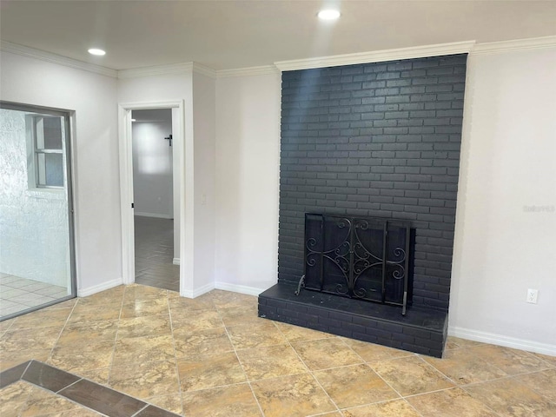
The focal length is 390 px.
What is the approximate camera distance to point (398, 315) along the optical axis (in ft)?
10.3

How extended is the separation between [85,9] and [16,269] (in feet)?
8.77

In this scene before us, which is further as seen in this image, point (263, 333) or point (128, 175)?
point (128, 175)

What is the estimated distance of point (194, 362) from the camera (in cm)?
280

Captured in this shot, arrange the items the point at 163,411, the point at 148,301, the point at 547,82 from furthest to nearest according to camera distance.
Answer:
the point at 148,301
the point at 547,82
the point at 163,411

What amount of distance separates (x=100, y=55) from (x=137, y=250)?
11.1 ft

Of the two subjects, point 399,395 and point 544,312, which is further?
point 544,312

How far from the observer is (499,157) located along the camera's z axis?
305cm

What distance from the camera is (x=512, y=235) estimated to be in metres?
3.06

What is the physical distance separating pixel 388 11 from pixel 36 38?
8.80 ft

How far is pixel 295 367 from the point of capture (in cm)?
276

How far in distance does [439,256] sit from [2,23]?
12.2 ft

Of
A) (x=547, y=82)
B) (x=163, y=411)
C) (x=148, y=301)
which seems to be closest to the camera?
(x=163, y=411)

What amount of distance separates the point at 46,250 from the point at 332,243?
9.36 ft

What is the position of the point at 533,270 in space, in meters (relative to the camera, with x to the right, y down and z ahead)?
(1.98, 0.48, 3.02)

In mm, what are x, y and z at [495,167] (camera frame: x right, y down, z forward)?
(1716, -325, 3068)

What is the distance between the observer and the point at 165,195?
31.3ft

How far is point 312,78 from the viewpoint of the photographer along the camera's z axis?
11.9ft

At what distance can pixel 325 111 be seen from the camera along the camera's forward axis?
3592 millimetres

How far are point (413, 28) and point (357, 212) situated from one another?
1548 mm

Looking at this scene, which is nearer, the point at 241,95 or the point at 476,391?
the point at 476,391

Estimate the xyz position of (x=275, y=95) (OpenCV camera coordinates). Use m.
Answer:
(-0.02, -1.13, 3.86)

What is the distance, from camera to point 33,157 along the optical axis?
3713 mm
